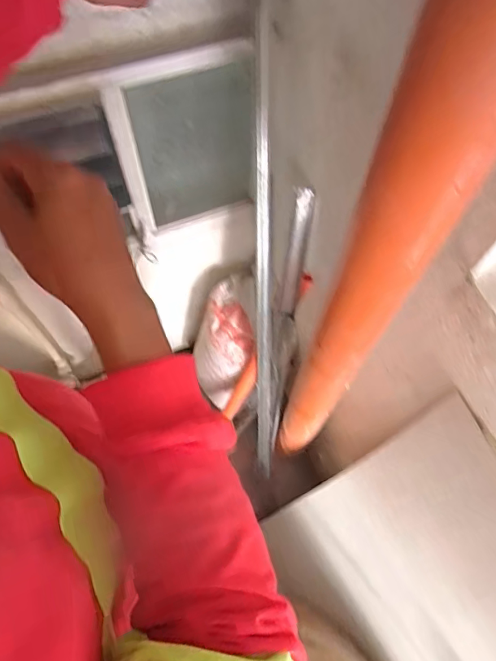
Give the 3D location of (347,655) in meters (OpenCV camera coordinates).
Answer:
(0.253, 0.828, 1.145)

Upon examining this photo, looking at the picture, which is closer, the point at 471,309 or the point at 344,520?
the point at 471,309

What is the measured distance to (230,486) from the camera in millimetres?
279

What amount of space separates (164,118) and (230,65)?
0.21m

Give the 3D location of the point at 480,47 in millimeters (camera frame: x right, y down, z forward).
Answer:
(167, -203, 322)

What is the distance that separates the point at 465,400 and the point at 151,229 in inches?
34.26

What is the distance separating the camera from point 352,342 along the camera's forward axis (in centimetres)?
72.2

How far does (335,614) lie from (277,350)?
0.79 meters

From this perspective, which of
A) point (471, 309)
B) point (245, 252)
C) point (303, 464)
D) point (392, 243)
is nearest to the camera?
point (392, 243)

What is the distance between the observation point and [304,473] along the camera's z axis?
1.67m

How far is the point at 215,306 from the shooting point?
1.43m

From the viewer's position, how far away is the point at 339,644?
1184mm

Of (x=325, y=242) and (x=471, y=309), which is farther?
(x=325, y=242)

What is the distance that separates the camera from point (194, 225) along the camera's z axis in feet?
4.12

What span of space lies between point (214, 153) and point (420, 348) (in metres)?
0.74

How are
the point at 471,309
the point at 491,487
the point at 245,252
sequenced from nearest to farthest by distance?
the point at 471,309 < the point at 491,487 < the point at 245,252

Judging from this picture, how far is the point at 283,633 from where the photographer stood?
245 mm

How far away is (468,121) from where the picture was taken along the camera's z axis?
349mm

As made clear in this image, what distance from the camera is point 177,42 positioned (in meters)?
0.86

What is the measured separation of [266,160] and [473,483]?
75.0cm

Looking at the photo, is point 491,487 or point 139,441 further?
point 491,487

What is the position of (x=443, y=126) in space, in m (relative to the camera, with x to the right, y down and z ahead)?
(0.155, -0.162, 0.358)

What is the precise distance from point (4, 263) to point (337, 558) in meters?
1.21
